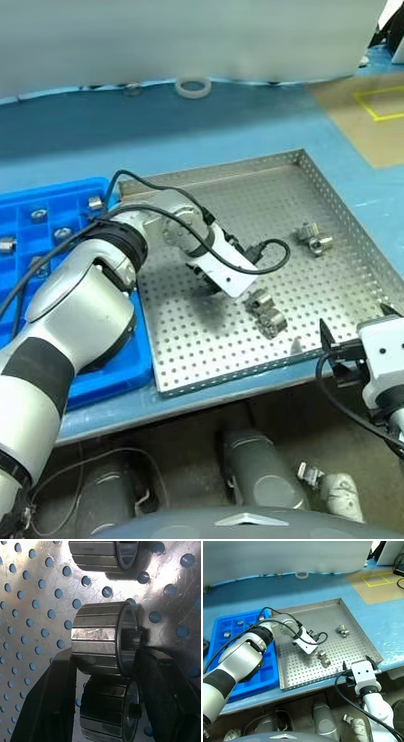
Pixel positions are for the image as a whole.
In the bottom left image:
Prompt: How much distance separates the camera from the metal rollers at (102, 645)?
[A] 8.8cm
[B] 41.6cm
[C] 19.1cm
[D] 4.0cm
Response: [A] 8.8cm

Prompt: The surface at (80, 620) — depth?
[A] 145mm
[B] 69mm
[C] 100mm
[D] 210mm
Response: [C] 100mm

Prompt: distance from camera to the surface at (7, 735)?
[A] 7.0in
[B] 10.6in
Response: [A] 7.0in

